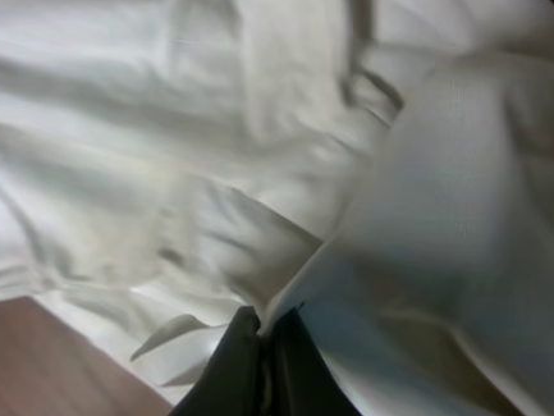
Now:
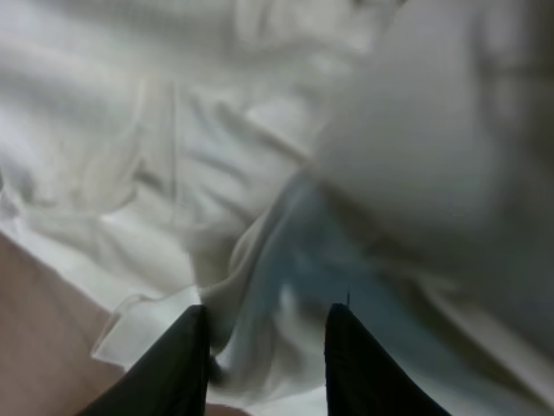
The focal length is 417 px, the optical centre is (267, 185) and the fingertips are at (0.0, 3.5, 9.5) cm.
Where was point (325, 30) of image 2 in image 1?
[324, 126]
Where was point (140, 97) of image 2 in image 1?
[163, 185]
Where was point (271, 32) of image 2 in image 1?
[278, 128]
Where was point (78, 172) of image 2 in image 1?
[110, 250]
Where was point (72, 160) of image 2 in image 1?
[104, 240]
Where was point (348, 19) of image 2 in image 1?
[342, 117]
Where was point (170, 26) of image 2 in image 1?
[191, 125]
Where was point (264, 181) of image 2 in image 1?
[271, 255]
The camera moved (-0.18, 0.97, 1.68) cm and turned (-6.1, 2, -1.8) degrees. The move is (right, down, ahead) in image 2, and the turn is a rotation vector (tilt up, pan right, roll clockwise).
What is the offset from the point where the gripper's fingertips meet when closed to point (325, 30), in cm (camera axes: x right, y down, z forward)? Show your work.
Match in image 1: (324, 126)
Lens distortion: small
Corrected for the turn = (324, 126) rotated by (6.1, -2, 1.8) degrees = (313, 82)
Shift in y = 82 − 30 = 52 px
Pixels from centre = 82 − 185 = -103 px
Depth = (focal length × move down − pixels from centre × move ahead) / shift = (417 × 0.97 − (-103) × 1.68) / 52 = (404.49 − (-173.04)) / 52 = 577.53 / 52 = 11.1 cm
Right of the camera = (x − centre x) × depth / focal length = (325 − 267) × 11.1 / 417 = 1.5 cm
Down from the camera = (y − centre y) × depth / focal length = (30 − 185) × 11.1 / 417 = -4.1 cm
Offset = (right, down, depth) − fingertips = (1.5, -4.1, 11.1) − (0.0, 3.5, 9.5) = (1.5, -7.6, 1.6) cm
If I closed now, would that point be between the fingertips? no
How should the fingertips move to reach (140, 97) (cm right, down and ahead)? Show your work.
Match in image 1: (163, 185)
Lens distortion: small
Corrected for the turn = (163, 185) rotated by (6.1, -2, 1.8) degrees = (147, 137)
Shift in y = 137 − 97 = 40 px
Pixels from centre = 137 − 185 = -48 px
Depth = (focal length × move down − pixels from centre × move ahead) / shift = (417 × 0.97 − (-48) × 1.68) / 40 = (404.49 − (-80.64)) / 40 = 485.13 / 40 = 12.1 cm
Right of the camera = (x − centre x) × depth / focal length = (140 − 267) × 12.1 / 417 = -3.7 cm
Down from the camera = (y − centre y) × depth / focal length = (97 − 185) × 12.1 / 417 = -2.6 cm
Offset = (right, down, depth) − fingertips = (-3.7, -2.6, 12.1) − (0.0, 3.5, 9.5) = (-3.7, -6.1, 2.6) cm
If I closed now, would that point be between the fingertips? no
